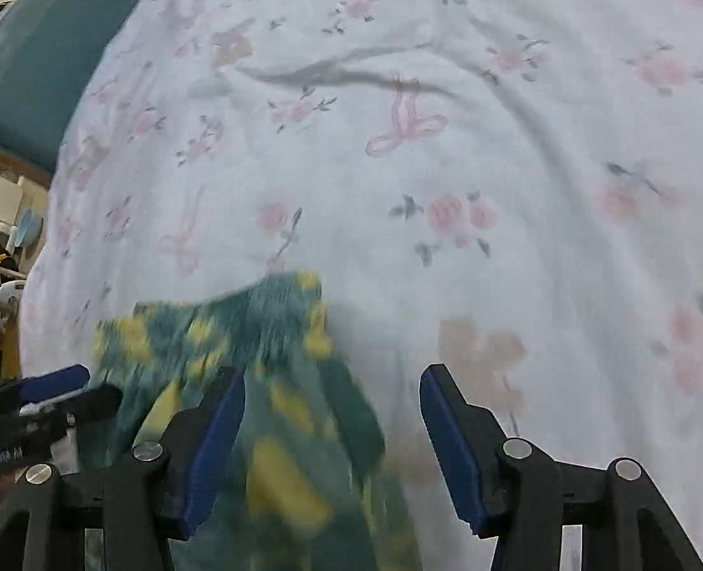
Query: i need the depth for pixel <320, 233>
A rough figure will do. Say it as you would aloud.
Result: two hundred seventeen millimetres
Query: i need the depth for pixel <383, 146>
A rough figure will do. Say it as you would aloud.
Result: two hundred fourteen millimetres
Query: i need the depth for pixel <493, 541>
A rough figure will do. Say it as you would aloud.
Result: one hundred thirty-seven millimetres
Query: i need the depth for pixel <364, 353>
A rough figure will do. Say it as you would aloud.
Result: one hundred eighty-eight millimetres
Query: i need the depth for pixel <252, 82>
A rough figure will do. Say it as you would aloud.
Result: two hundred seventy-seven millimetres
